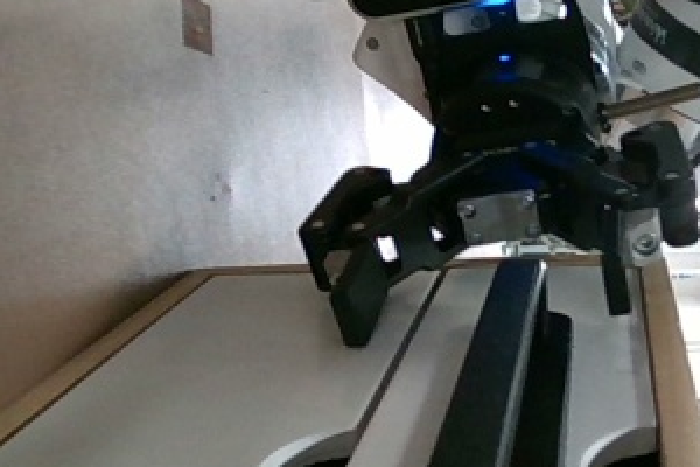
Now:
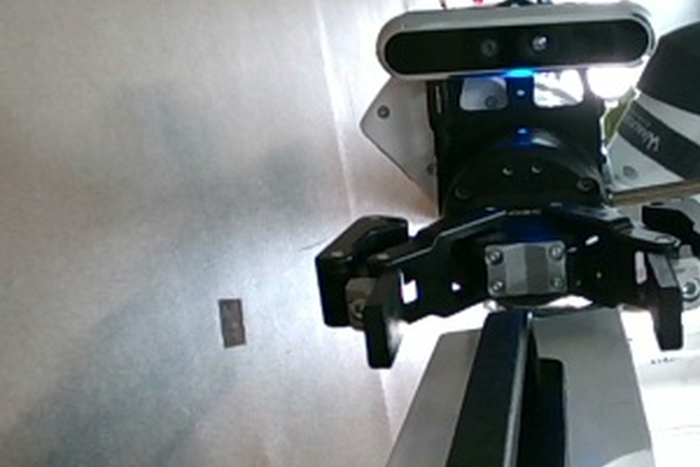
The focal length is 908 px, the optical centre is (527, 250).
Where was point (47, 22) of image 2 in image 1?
out of view
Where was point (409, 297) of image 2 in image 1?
moved
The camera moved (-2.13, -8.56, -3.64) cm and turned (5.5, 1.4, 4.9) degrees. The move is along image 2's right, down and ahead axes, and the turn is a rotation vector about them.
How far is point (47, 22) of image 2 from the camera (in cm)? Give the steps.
In image 1: out of view, so can't triangulate
Depth by eye ≈ 31.9 cm
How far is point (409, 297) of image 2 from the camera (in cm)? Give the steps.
In image 1: it moved, so can't triangulate
Depth by eye ≈ 34.0 cm
